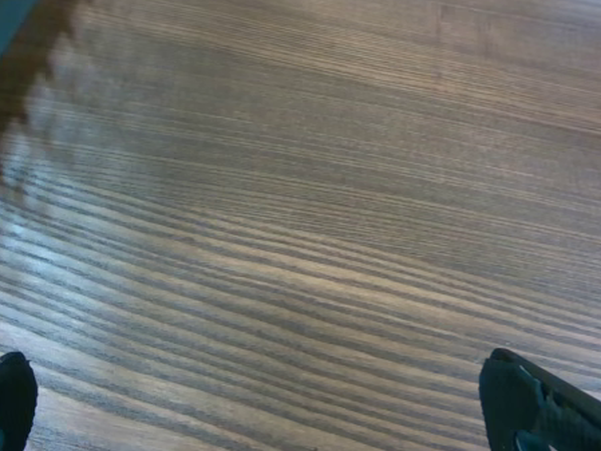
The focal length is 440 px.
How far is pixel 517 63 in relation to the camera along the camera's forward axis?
1.048 feet

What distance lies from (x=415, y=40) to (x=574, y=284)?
188 mm

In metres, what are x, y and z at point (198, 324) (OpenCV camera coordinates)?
(-0.047, 0.046, 0.197)

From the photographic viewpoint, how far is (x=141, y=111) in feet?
0.809

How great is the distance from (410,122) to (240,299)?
15.5cm

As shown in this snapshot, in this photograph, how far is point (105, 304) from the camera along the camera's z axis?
19.4 cm

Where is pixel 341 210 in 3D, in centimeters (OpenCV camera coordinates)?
(2.2, -0.8, 23.8)

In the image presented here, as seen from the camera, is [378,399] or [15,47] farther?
[15,47]

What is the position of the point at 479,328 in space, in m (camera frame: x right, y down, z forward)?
(0.087, 0.050, 0.220)

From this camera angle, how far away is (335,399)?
0.194 meters

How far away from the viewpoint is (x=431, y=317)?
219 mm

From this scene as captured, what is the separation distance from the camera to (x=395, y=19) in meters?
0.322

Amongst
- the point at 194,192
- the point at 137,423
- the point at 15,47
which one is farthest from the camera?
the point at 15,47

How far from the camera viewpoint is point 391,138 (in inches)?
10.53

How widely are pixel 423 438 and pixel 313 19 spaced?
26.9 centimetres

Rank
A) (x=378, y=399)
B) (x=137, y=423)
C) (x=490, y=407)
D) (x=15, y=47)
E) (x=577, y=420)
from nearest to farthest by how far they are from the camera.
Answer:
(x=577, y=420) < (x=490, y=407) < (x=137, y=423) < (x=378, y=399) < (x=15, y=47)

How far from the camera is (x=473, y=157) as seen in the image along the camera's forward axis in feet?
0.891

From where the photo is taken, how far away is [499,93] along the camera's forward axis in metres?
0.302

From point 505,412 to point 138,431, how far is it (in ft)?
0.475

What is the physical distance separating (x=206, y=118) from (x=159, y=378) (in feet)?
0.479

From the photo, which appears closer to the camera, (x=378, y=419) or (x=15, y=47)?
(x=378, y=419)

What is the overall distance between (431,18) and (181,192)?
234 millimetres

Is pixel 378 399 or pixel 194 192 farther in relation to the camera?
pixel 194 192
